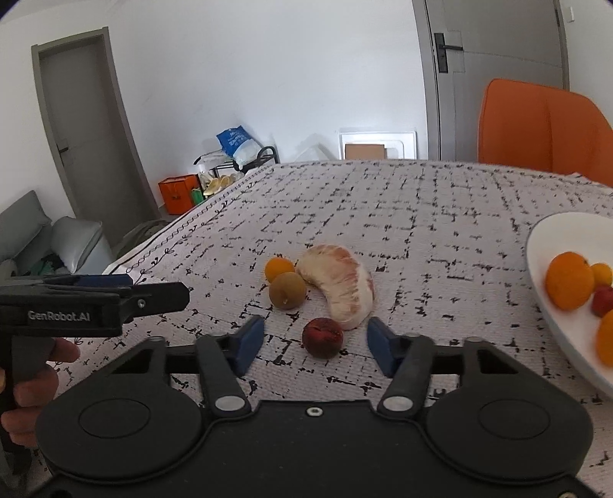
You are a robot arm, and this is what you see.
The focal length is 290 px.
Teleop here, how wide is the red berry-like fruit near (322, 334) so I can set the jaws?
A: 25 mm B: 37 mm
A: 25 mm
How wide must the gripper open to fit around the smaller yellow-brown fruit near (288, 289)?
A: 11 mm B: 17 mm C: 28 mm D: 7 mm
C: 28 mm
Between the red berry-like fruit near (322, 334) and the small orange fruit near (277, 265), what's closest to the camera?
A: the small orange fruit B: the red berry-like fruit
B: the red berry-like fruit
